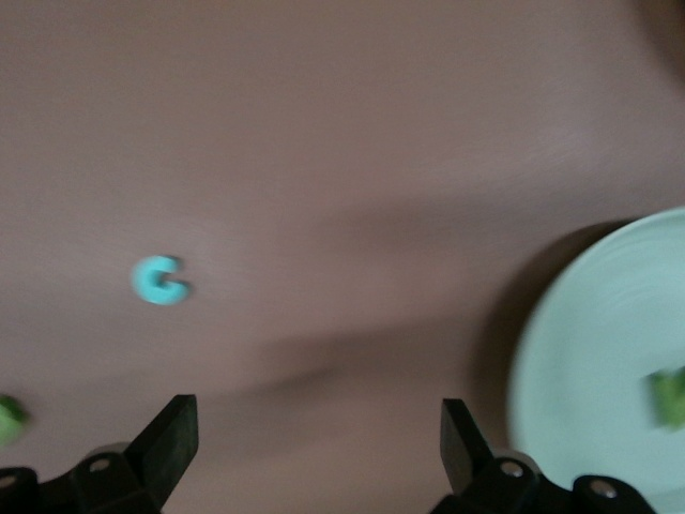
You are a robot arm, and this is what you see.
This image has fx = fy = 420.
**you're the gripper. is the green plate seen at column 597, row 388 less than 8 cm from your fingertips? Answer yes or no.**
No.

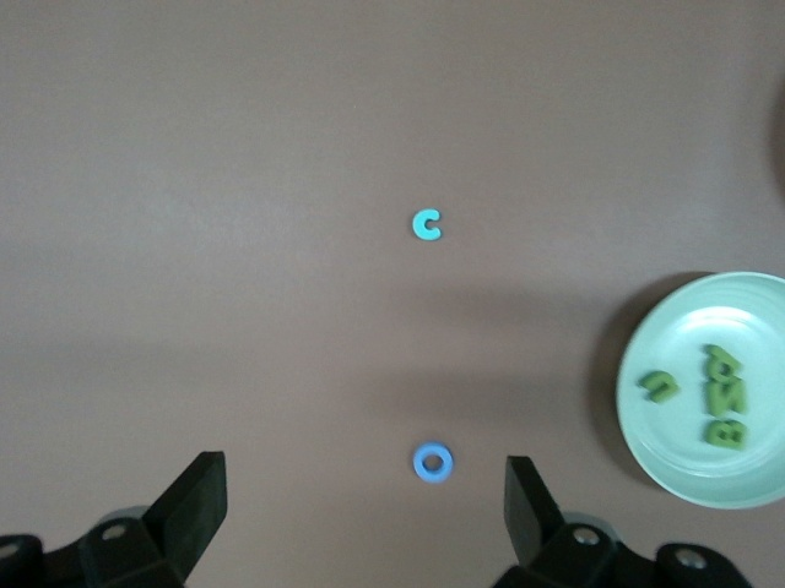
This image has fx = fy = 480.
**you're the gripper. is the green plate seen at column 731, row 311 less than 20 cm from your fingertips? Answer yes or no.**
No.

